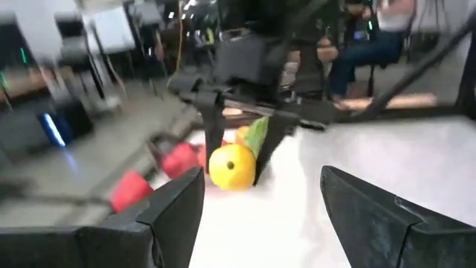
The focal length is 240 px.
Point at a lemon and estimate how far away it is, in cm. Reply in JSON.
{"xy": [232, 164], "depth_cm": 24.1}
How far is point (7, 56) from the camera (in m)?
3.05
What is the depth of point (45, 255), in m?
0.04
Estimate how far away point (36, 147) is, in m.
3.05
